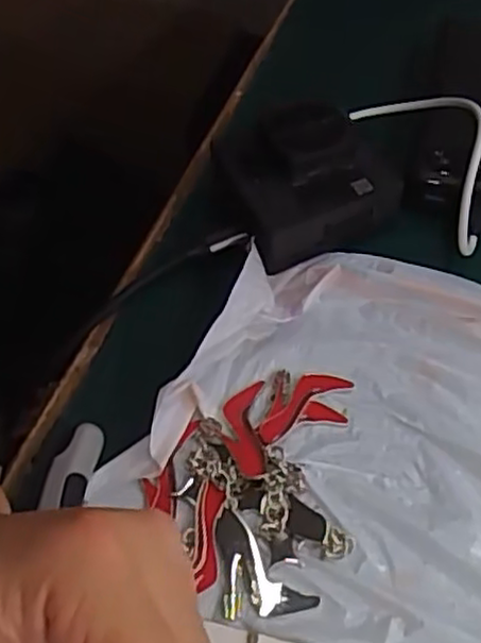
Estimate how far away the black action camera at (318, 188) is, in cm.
36.3
